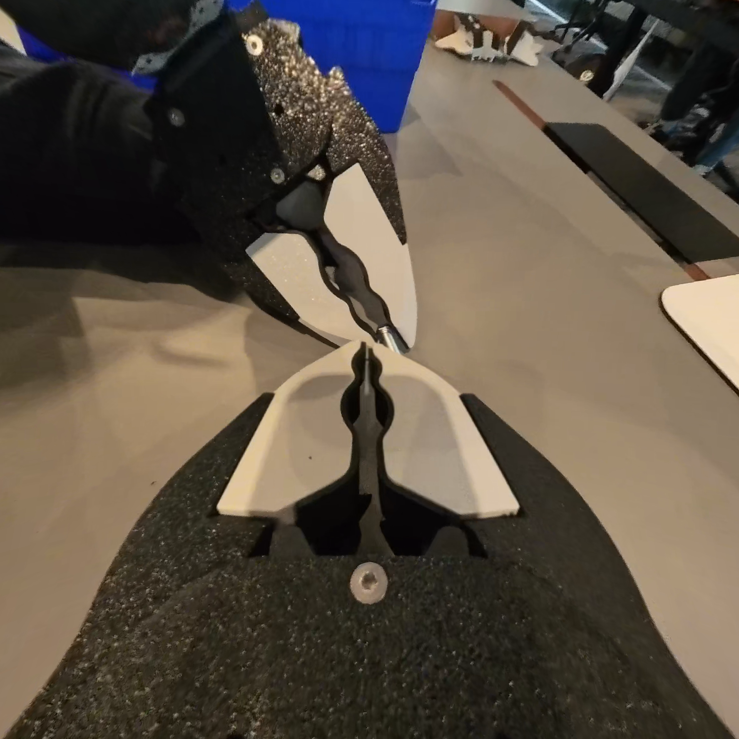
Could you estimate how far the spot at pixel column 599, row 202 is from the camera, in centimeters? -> about 31.8 cm
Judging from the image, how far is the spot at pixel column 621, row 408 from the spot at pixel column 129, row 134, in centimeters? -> about 31.7 cm
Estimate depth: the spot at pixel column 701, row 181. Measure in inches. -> about 14.9 in
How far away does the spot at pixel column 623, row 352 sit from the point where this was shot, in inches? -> about 8.6 in
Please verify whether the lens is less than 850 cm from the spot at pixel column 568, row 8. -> yes
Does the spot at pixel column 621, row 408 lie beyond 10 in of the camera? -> no
